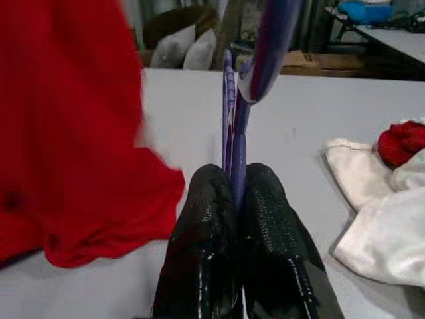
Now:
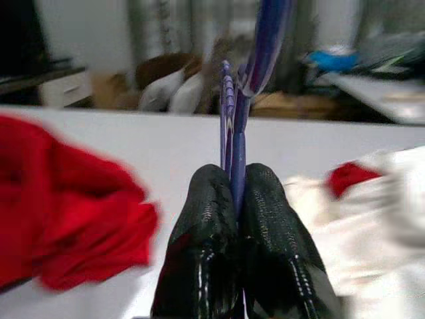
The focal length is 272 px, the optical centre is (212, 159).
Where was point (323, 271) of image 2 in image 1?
on the gripper
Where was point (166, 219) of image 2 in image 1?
hidden
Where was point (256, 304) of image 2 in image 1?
on the gripper
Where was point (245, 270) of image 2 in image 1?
on the gripper
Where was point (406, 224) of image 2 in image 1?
out of view
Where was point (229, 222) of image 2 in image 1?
on the gripper
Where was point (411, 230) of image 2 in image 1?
out of view
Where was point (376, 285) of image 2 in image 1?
out of view
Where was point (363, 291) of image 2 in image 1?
out of view
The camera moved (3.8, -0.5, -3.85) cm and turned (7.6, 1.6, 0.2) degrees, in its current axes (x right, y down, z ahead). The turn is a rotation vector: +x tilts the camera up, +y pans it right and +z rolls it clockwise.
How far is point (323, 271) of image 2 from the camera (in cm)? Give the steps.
Same point in image 1: it moves with the camera, so can't triangulate
Depth by eye: about 6.0 cm
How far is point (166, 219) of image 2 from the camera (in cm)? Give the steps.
Same point in image 1: hidden, so can't triangulate
Depth by eye: about 34.1 cm
